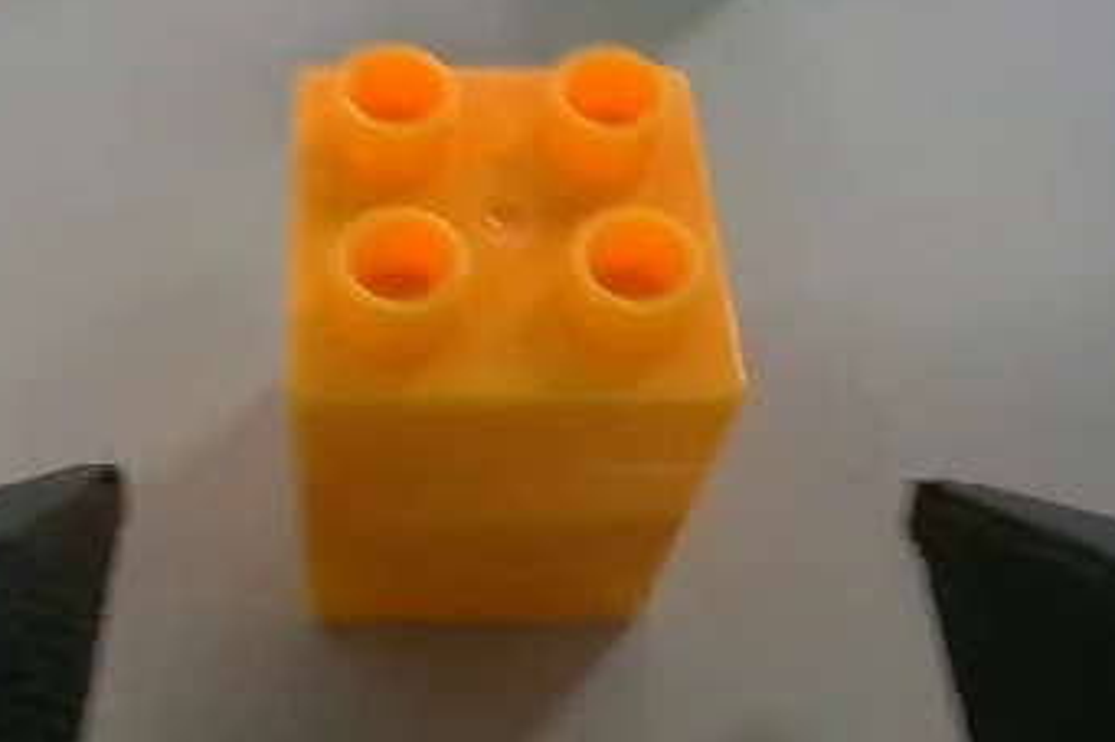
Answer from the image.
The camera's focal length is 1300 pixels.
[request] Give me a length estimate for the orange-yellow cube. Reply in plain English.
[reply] About 1.8 inches.
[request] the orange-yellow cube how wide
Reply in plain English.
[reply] Roughly 1.2 inches.
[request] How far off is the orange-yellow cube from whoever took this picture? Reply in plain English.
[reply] The camera is 3.4 inches from the orange-yellow cube.
